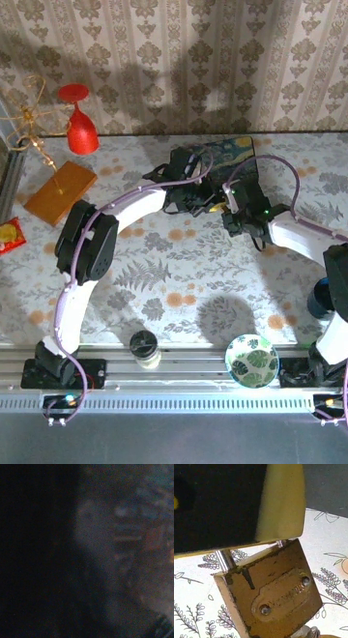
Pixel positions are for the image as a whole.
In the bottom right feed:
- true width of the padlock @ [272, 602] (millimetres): 28
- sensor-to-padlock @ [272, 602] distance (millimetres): 75
